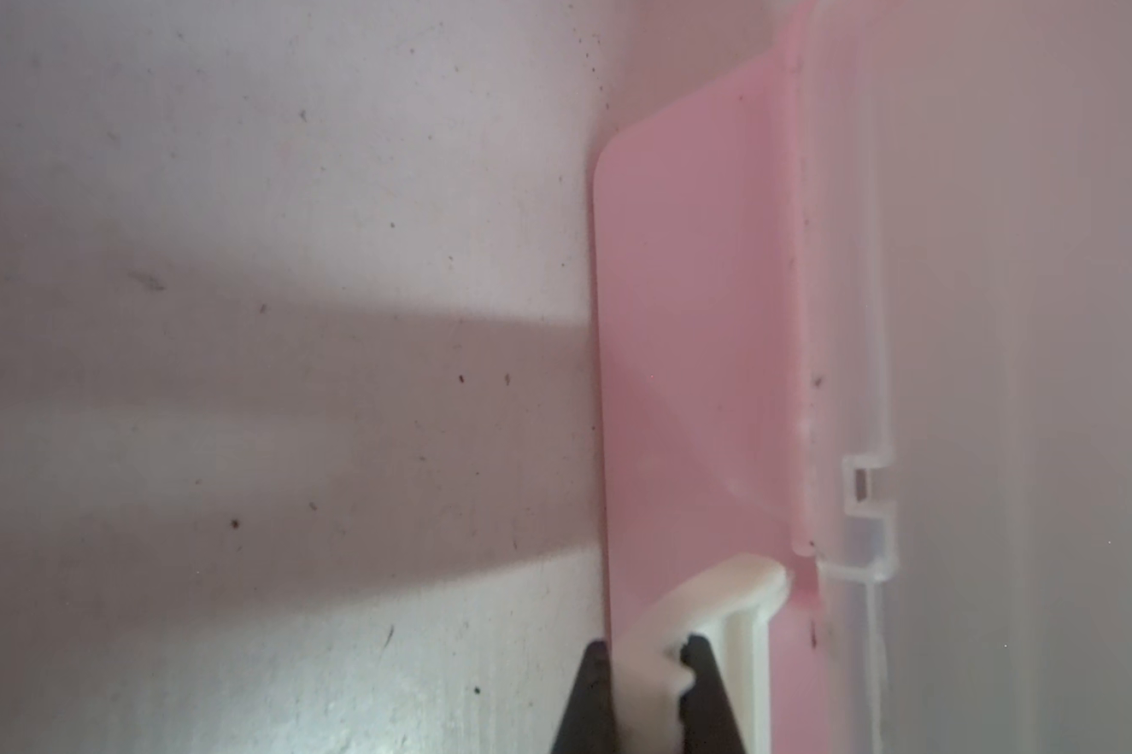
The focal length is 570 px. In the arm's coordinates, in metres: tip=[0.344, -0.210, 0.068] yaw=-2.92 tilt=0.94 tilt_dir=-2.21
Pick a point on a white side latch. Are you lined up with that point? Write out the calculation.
White side latch: at (729, 586)
Going straight down, the gripper lands at: (449, 605)
Offset right in the image: about 0.020 m
Offset up in the image: about 0.012 m
Image right, in the arm's axes = (cos(yaw), sin(yaw)) = (cos(-2.92), sin(-2.92)) = (-0.976, -0.220)
Image up, in the arm's axes = (-sin(yaw), cos(yaw)) = (0.220, -0.976)
Move = offset right * image right + offset up * image up = 0.020 * (-0.976, -0.220) + 0.012 * (0.220, -0.976) = (-0.017, -0.016) m
Target = tip + move = (0.344, -0.210) + (-0.017, -0.016) = (0.327, -0.226) m
Distance to move = sqrt((-0.017)^2 + (-0.016)^2) = 0.023 m
Lined up (within 0.02 m)? 0.023 >= 0.02, so no
